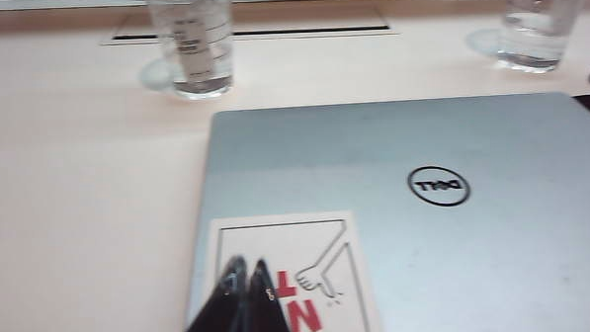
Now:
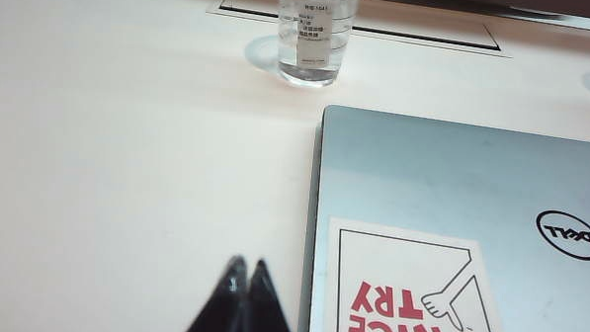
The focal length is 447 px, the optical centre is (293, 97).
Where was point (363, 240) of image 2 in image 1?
[242, 234]
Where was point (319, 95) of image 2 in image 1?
[215, 104]
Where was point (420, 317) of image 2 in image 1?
[293, 294]
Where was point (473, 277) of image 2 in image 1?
[346, 244]
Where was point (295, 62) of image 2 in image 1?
[184, 78]
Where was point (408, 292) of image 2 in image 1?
[283, 273]
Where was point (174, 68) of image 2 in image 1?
[63, 108]
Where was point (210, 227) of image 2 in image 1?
[96, 257]
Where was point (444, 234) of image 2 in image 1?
[321, 211]
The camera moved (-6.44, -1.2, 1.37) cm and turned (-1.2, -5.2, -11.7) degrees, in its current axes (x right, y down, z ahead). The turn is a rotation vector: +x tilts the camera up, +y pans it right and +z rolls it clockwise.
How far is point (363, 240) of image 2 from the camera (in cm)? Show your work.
Match in image 1: (242, 234)
Lens distortion: small
Without the rotation = (242, 234) rotated by (1.2, 5.2, 11.7) degrees = (257, 214)
Shift in x = 257 - 363 = -106 px
Pixels from centre = 257 - 293 = -36 px
Depth = (focal length × move right - pixels from centre × move ahead) / shift = (447 × (-6.44) - (-36) × 1.37) / (-106) = (-2878.68 - (-49.32)) / (-106) = -2829.36 / (-106) = 26.7 cm
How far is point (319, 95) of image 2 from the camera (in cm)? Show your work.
Match in image 1: (215, 104)
Lens distortion: small
Without the rotation = (215, 104) rotated by (1.2, 5.2, 11.7) degrees = (257, 83)
Shift in x = 257 - 319 = -62 px
Pixels from centre = 257 - 293 = -36 px
Depth = (focal length × move right - pixels from centre × move ahead) / shift = (447 × (-6.44) - (-36) × 1.37) / (-62) = (-2878.68 - (-49.32)) / (-62) = -2829.36 / (-62) = 45.6 cm
